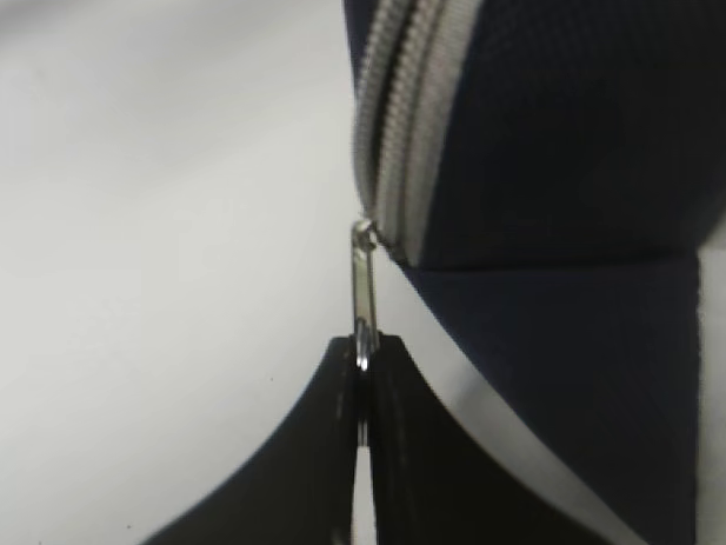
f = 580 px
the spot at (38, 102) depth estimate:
13.2 inches.
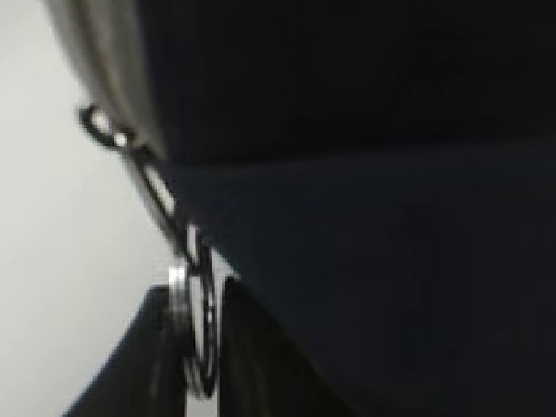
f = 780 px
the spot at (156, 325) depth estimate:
4.0 inches.
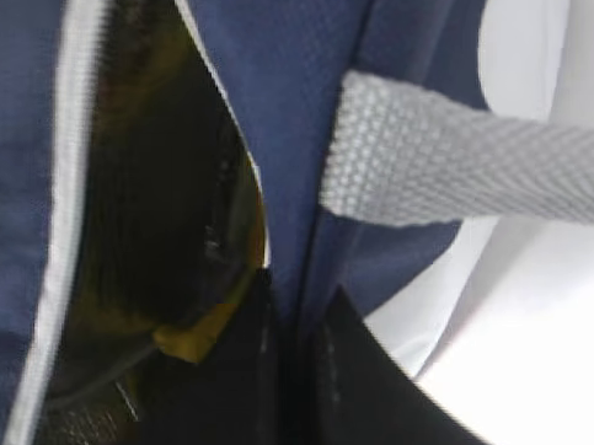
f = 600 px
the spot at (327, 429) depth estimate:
2.8 inches.
